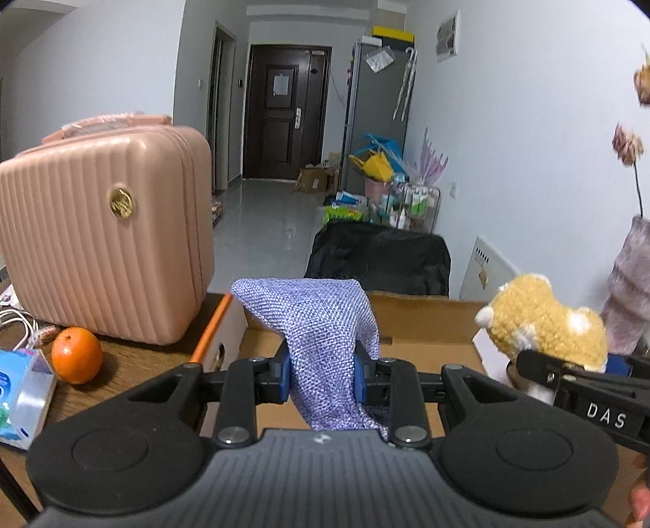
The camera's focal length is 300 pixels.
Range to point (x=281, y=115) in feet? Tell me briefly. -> Around 13.1 feet.
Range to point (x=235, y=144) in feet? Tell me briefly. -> Around 12.5 feet.
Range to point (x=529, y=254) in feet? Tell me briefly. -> Around 3.0 feet.
